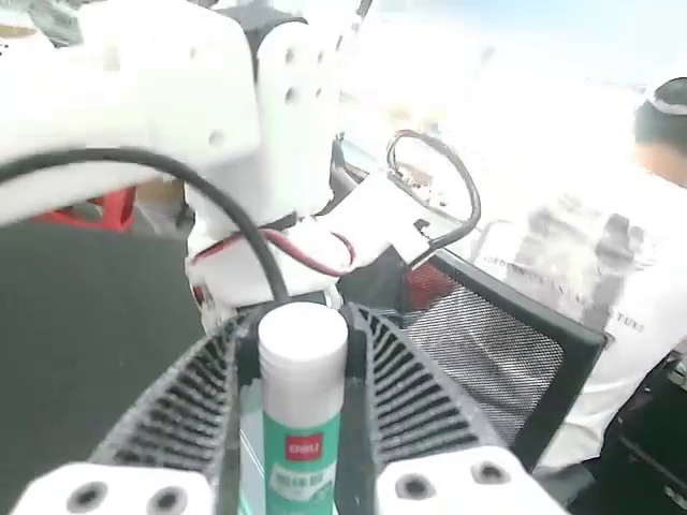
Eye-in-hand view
How far are the point at column 637, row 64 and the white-capped glue stick @ column 303, row 429 from each other?
Options: 222 centimeters | 384 centimeters
=> 222 centimeters
From the camera's point of view, is the white-capped glue stick @ column 303, row 429 or the point at column 485, row 320 farther away?
Options: the point at column 485, row 320 | the white-capped glue stick @ column 303, row 429
=> the point at column 485, row 320
How far into the scene is the point at column 637, row 64, counting from the camera?
Options: 117 centimeters | 186 centimeters
=> 186 centimeters
Is the point at column 588, row 290 nearer than 90 centimeters to the camera or not?
Options: Yes | No
=> Yes
What's the camera depth reading for the point at column 631, row 73?
Options: 385 centimeters | 91 centimeters | 187 centimeters
=> 187 centimeters
Pick the farther one: the point at column 25, row 388 or the point at column 312, row 423.
Options: the point at column 312, row 423 | the point at column 25, row 388
=> the point at column 25, row 388
